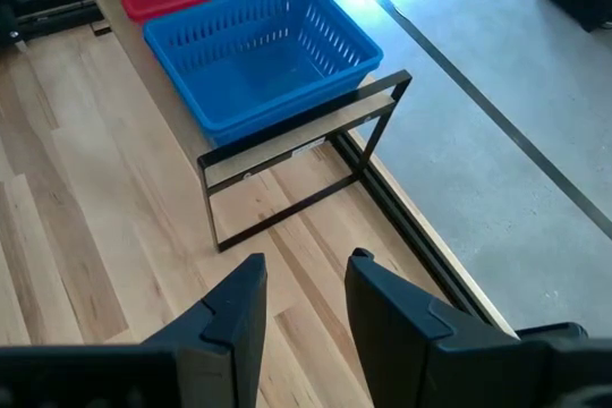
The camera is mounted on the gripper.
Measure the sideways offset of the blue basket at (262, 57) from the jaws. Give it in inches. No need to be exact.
left by 1 inch
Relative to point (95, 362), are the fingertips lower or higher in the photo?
higher
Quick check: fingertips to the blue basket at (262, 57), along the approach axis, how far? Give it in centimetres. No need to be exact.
roughly 28 centimetres
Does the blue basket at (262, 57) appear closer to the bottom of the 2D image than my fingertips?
no
